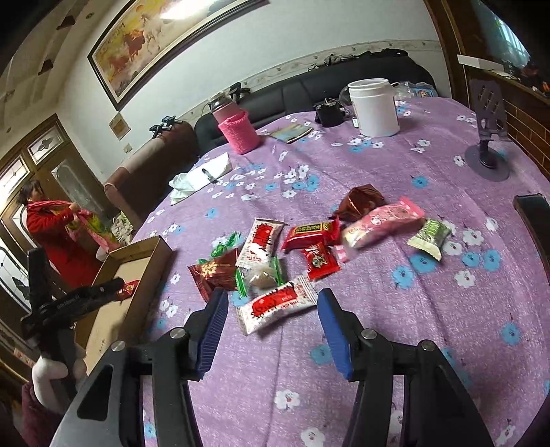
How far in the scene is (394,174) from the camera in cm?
24.3

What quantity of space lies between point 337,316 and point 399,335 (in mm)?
86

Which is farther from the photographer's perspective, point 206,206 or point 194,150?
point 194,150

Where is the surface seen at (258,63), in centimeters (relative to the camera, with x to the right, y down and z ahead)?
(-10.3, -132.5, 120.2)

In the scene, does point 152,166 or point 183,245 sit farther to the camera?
point 152,166

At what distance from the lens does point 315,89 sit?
1.105 metres

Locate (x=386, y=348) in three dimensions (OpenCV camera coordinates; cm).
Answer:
(4.4, 4.2, 6.4)

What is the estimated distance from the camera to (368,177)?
0.848 feet

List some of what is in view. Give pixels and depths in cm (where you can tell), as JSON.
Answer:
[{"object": "grey phone stand", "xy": [488, 138]}, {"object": "box", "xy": [137, 271], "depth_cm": 34.4}, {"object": "white tub", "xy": [375, 107], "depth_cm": 28.2}, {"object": "small black container", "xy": [328, 113], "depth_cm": 42.7}]

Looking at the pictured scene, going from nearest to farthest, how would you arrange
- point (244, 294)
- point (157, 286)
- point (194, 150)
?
point (244, 294)
point (157, 286)
point (194, 150)

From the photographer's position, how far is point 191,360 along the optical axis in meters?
0.066

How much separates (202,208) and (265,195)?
0.499 feet

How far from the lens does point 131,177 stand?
1.165 meters

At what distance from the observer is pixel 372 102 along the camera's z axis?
0.913ft

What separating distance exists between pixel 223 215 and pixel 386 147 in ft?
0.980

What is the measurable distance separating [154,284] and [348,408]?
0.301 metres

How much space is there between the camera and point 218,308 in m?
0.099

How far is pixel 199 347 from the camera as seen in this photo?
0.071 metres
